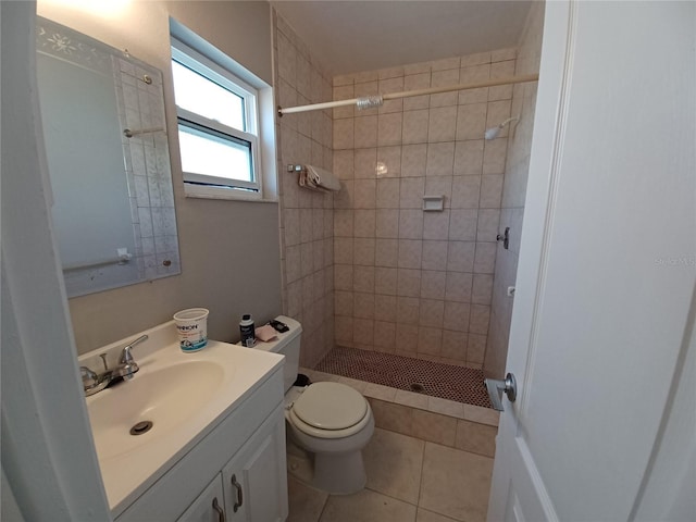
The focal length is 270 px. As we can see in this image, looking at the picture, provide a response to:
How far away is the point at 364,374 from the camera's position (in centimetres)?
210

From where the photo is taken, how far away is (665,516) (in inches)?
9.9

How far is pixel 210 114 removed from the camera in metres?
1.29

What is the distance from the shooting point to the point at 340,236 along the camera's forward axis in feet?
7.88

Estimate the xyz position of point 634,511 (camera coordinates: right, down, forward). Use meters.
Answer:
(0.30, 0.26, 0.29)

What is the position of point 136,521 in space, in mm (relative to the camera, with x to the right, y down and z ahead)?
(-400, 492, 516)

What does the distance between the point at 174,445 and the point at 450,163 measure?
2.15 m

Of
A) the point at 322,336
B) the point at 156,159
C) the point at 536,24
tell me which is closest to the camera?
the point at 156,159

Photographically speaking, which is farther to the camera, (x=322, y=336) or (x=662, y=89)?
(x=322, y=336)

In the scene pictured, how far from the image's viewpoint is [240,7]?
4.09ft

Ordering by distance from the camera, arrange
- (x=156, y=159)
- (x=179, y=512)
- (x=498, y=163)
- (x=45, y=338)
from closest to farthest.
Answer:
(x=45, y=338) < (x=179, y=512) < (x=156, y=159) < (x=498, y=163)

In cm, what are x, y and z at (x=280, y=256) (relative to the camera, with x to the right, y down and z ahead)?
(-41, -3, 163)

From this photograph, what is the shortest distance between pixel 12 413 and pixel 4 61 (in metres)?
0.27

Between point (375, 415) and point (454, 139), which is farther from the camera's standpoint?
point (454, 139)

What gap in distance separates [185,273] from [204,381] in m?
0.44

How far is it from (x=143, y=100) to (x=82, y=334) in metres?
0.77

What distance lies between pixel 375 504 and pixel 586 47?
1718mm

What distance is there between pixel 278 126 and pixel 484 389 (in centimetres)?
213

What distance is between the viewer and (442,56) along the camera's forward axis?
1901 mm

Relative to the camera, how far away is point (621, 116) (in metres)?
0.33

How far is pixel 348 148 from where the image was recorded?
2.25 m

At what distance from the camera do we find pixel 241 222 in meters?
1.34

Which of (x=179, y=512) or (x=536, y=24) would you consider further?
(x=536, y=24)
